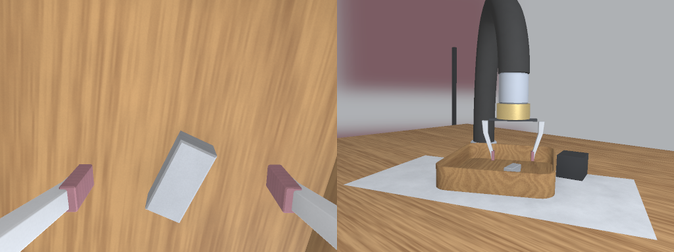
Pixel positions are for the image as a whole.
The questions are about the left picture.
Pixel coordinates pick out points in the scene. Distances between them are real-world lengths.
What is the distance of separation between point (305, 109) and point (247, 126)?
0.035m

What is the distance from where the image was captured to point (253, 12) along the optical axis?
0.134 metres

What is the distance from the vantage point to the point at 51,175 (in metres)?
0.165

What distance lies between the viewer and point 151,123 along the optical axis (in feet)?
0.503

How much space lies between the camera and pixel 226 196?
0.544 ft

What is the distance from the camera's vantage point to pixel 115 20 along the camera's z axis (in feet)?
0.451

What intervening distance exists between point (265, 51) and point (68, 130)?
122 millimetres

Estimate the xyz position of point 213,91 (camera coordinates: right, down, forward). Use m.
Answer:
(0.026, -0.020, 0.147)

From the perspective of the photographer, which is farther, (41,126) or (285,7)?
(41,126)

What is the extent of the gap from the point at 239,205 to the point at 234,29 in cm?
10.8

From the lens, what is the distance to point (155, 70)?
14.4 cm

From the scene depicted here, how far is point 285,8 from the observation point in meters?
0.133

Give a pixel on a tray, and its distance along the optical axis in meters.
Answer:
[163,70], 0.144 meters

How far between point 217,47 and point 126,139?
75 mm

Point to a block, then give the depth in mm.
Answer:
[180, 177], 143 mm

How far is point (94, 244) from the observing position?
17.9 cm

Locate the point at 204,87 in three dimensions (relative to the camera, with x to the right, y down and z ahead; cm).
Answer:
(2.1, -2.2, 14.6)
